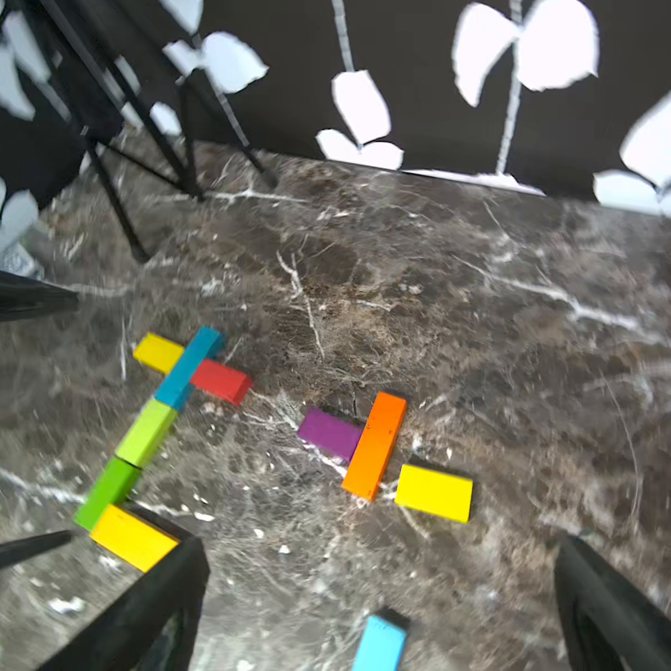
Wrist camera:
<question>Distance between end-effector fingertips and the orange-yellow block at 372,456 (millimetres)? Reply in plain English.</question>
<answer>The gap between the jaw tips and the orange-yellow block at 372,456 is about 247 millimetres.</answer>
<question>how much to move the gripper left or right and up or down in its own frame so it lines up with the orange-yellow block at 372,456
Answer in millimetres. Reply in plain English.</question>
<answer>Aligning the claw with the orange-yellow block at 372,456 in the gripper frame takes 2 millimetres left and 148 millimetres down.</answer>
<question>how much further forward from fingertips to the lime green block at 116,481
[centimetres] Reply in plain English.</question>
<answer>Counting only the direction the gripper points, the lime green block at 116,481 is ahead of the jaw tips by 20.8 centimetres.</answer>
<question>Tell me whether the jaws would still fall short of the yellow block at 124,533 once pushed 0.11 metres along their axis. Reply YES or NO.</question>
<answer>YES</answer>
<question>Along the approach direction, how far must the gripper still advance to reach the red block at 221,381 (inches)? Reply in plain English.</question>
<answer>Along the gripper's pointing direction, the red block at 221,381 lies ahead of the fingertips by 10.9 inches.</answer>
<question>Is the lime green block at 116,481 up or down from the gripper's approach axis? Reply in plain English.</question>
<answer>In gripper coordinates, the vertical direction toward the lime green block at 116,481 is down.</answer>
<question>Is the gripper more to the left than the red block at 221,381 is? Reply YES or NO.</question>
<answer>NO</answer>
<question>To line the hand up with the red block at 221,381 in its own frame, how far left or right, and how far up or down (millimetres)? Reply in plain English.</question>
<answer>The in-plane displacement from the gripper axis to the red block at 221,381 amounts to 162 millimetres left and 126 millimetres down.</answer>
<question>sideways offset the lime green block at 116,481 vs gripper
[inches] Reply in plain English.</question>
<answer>For the fingers to line up with the lime green block at 116,481, the hand should shift 9.9 inches left.</answer>
